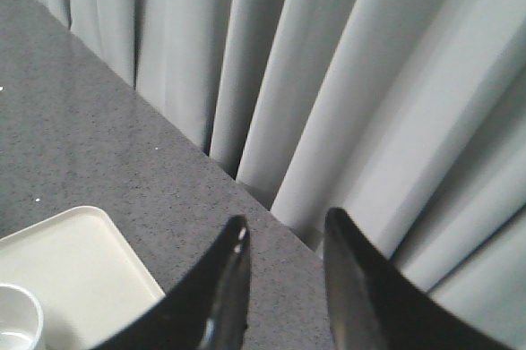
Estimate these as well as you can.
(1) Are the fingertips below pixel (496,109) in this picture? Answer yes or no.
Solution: Yes.
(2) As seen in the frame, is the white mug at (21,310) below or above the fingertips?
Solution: Below.
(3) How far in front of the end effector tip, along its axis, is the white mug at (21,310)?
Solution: About 250 millimeters.
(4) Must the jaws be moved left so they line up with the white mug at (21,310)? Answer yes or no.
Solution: Yes.
